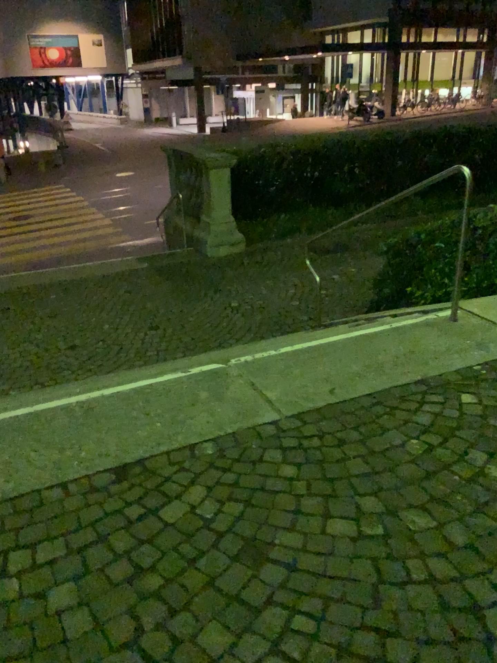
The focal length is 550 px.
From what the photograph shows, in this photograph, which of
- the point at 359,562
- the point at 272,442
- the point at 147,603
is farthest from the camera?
the point at 272,442

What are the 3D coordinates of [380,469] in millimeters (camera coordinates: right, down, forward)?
(541, 587, 2240)

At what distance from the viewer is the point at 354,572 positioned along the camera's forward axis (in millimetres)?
1765

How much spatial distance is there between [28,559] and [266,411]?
1221 millimetres

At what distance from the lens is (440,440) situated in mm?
2395

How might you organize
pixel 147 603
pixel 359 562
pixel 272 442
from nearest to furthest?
pixel 147 603, pixel 359 562, pixel 272 442

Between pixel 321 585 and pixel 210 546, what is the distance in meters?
0.40

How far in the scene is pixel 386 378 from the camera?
9.61 feet

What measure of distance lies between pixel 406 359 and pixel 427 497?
1146 mm

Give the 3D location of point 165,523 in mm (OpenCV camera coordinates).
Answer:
(-296, 719, 1994)

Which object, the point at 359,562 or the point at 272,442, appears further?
the point at 272,442

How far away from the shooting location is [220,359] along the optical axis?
126 inches

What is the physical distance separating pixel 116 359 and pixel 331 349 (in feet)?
7.69

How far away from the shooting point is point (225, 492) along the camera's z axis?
214cm

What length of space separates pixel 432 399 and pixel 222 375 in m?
1.09

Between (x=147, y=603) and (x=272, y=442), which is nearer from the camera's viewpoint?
(x=147, y=603)

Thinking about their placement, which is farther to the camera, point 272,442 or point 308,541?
point 272,442

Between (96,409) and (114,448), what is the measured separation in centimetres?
38

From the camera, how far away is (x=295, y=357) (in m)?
3.19

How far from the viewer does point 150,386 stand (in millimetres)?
2947

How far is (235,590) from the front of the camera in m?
1.71

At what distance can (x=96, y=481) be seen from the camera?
2236 millimetres

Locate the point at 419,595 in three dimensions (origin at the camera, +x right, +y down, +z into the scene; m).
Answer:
(0.52, 0.82, 1.67)
